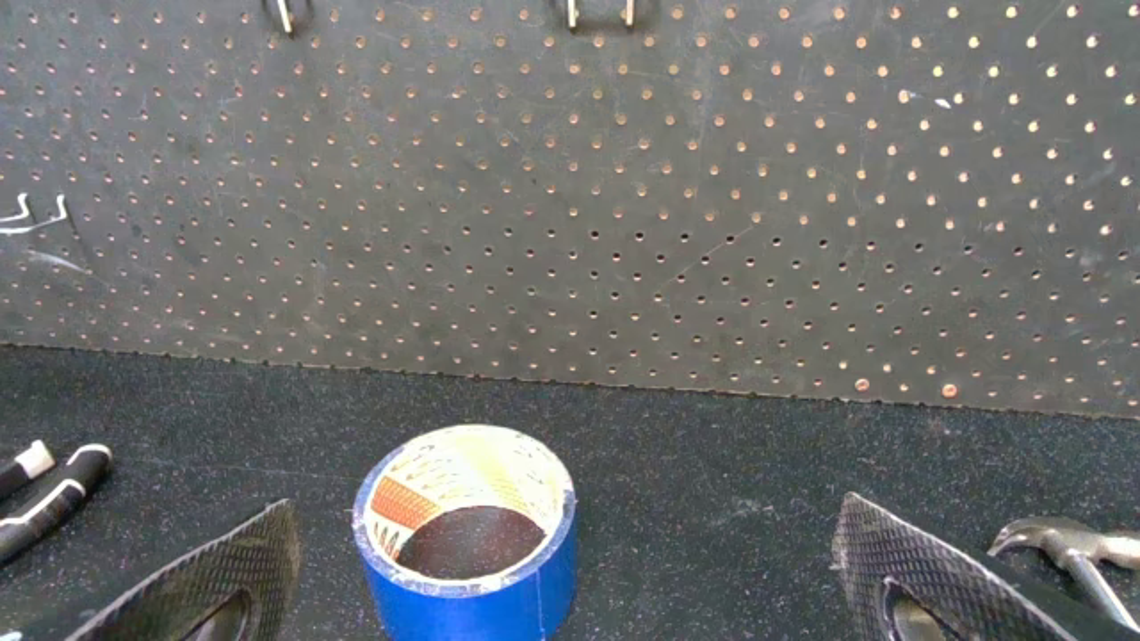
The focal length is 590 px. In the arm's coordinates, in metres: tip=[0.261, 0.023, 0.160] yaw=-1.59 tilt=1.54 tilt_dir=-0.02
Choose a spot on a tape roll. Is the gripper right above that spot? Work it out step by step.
Tape roll: at (469, 465)
Going straight down, the gripper lands: below the image
Offset right in the image: about -0.051 m
Offset up in the image: about 0.139 m
Image right, in the arm's axes = (cos(yaw), sin(yaw)) = (cos(-1.59), sin(-1.59)) = (-0.019, -1.000)
Image up, in the arm's axes = (-sin(yaw), cos(yaw)) = (1.000, -0.019)
Move = offset right * image right + offset up * image up = -0.051 * (-0.019, -1.000) + 0.139 * (1.000, -0.019) = (0.140, 0.048) m
Goal = tip + move = (0.261, 0.023) + (0.140, 0.048) = (0.401, 0.071) m
Length of the move = sqrt(0.140^2 + 0.048^2) = 0.148 m
Lined up (within 0.02 m)? 0.148 >= 0.02, so no
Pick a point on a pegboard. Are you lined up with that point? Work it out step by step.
Pegboard: at (786, 198)
Going straight down, the gripper lands: below the image
Offset right in the image: about 0.112 m
Offset up in the image: about 0.238 m
Image right, in the arm's axes = (cos(yaw), sin(yaw)) = (cos(-1.59), sin(-1.59)) = (-0.019, -1.000)
Image up, in the arm's axes = (-sin(yaw), cos(yaw)) = (1.000, -0.019)
Move = offset right * image right + offset up * image up = 0.112 * (-0.019, -1.000) + 0.238 * (1.000, -0.019) = (0.236, -0.117) m
Goal = tip + move = (0.261, 0.023) + (0.236, -0.117) = (0.497, -0.094) m
Length of the move = sqrt(0.236^2 + (-0.117)^2) = 0.263 m
Lined up (within 0.02 m)? 0.263 >= 0.02, so no
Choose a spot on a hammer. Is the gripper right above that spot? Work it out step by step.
Hammer: at (1074, 545)
Going straight down, the gripper lands: below the image
Offset right in the image: about 0.222 m
Offset up in the image: about 0.108 m
Image right, in the arm's axes = (cos(yaw), sin(yaw)) = (cos(-1.59), sin(-1.59)) = (-0.019, -1.000)
Image up, in the arm's axes = (-sin(yaw), cos(yaw)) = (1.000, -0.019)
Move = offset right * image right + offset up * image up = 0.222 * (-0.019, -1.000) + 0.108 * (1.000, -0.019) = (0.104, -0.224) m
Goal = tip + move = (0.261, 0.023) + (0.104, -0.224) = (0.365, -0.201) m
Length of the move = sqrt(0.104^2 + (-0.224)^2) = 0.247 m
Lined up (within 0.02 m)? 0.247 >= 0.02, so no
